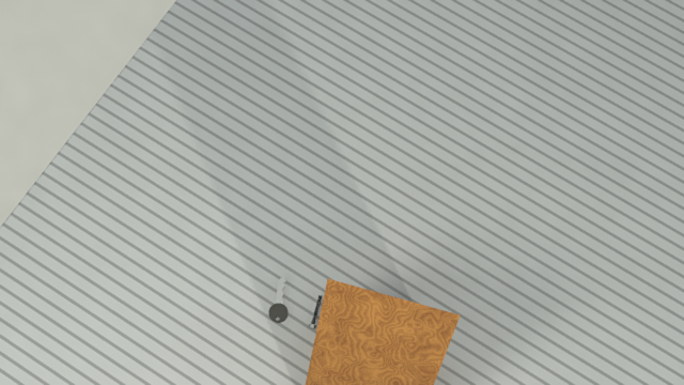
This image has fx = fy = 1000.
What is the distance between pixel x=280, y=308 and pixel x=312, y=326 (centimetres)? approximately 4 cm
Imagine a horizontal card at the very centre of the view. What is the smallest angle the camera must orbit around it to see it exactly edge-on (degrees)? approximately 72 degrees
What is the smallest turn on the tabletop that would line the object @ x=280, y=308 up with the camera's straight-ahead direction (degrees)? approximately 8 degrees
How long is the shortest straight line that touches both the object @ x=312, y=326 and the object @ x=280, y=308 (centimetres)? approximately 2 cm
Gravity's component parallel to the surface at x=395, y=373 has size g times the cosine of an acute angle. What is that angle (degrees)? approximately 26 degrees
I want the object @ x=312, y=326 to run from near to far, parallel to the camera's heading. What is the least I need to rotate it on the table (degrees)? approximately 10 degrees
